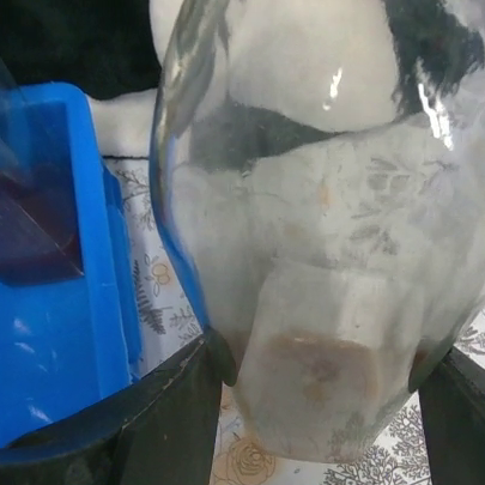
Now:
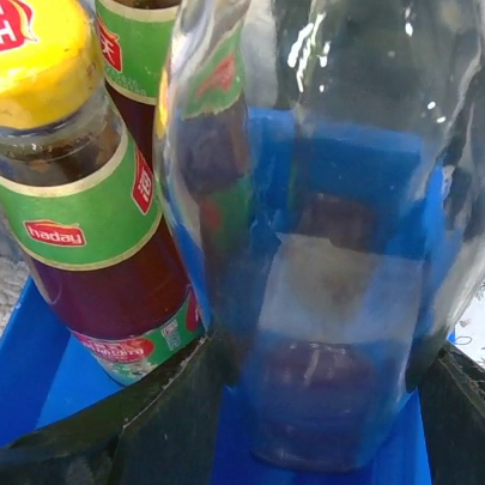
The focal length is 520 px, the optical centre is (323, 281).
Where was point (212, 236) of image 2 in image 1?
moved
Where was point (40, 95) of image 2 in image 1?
out of view
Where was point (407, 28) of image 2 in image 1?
out of view
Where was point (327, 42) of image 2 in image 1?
out of view
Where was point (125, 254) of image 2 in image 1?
out of view
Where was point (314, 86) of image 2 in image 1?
out of view
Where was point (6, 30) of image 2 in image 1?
out of view
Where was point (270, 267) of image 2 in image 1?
moved
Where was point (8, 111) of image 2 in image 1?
out of view
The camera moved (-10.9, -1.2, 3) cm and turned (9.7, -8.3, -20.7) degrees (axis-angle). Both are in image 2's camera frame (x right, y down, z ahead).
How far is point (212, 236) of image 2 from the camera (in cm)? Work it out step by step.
Match in image 1: it moved, so can't triangulate
Estimated depth ≈ 8.2 cm
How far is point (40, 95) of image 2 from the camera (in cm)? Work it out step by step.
Match in image 1: out of view, so can't triangulate
Estimated depth ≈ 9.6 cm
